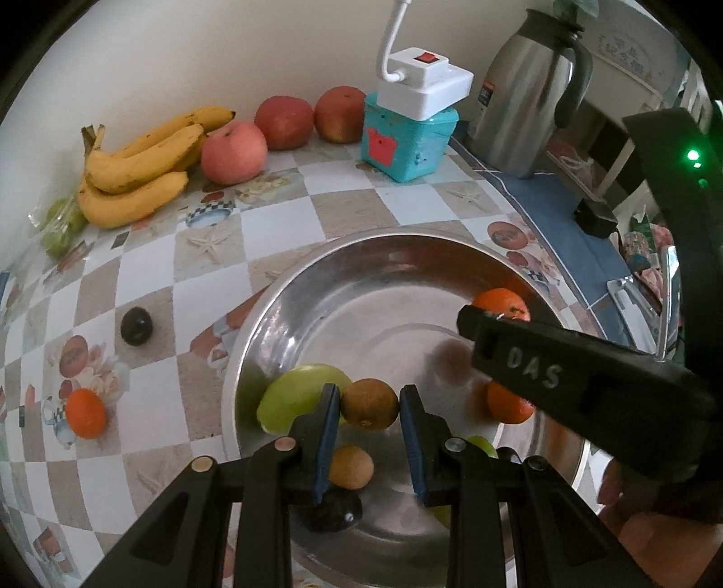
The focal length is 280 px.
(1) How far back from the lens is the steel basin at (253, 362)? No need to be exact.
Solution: About 6 inches.
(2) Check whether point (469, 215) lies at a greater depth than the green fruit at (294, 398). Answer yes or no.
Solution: Yes.
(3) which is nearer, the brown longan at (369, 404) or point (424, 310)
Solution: The brown longan at (369, 404).
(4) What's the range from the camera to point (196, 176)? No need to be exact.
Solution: About 10 inches.
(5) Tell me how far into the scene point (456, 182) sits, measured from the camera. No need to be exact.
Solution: About 11 inches.
